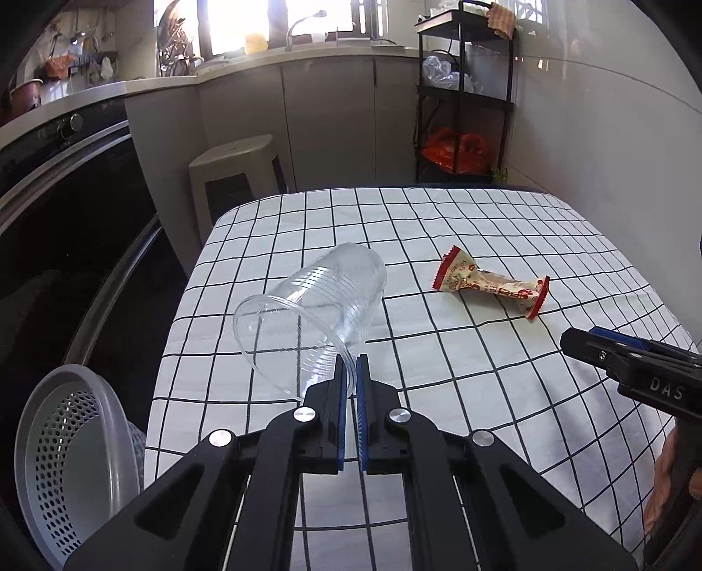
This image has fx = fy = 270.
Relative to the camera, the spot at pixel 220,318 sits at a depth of 0.24 m.
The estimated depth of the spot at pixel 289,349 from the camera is 0.17 m.
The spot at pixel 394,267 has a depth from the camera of 0.28 m.
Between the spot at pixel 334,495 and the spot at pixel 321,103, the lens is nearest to the spot at pixel 334,495.
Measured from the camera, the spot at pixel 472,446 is 0.06 m away.
